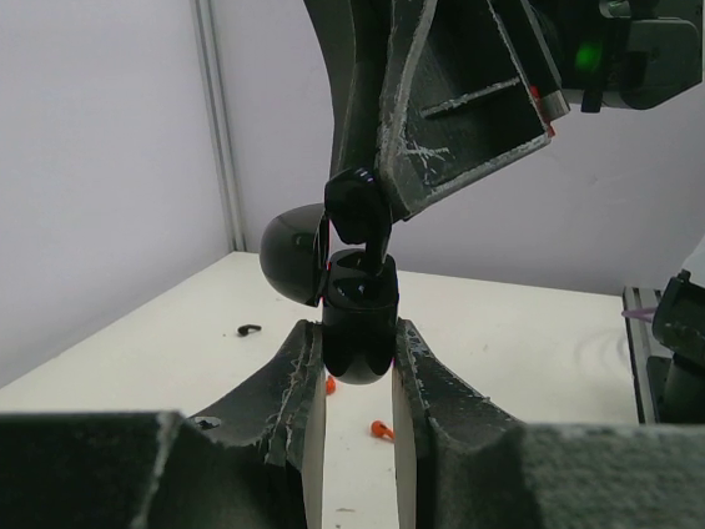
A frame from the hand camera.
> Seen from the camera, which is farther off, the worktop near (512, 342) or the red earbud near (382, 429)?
The worktop
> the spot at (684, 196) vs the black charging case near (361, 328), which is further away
The spot at (684, 196)
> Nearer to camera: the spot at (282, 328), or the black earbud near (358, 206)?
The black earbud near (358, 206)
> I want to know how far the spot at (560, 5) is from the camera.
252 millimetres
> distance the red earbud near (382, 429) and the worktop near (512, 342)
235 millimetres
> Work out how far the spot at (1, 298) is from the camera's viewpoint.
605 millimetres
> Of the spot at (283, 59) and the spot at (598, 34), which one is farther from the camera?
The spot at (283, 59)
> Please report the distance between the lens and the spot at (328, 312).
124 millimetres
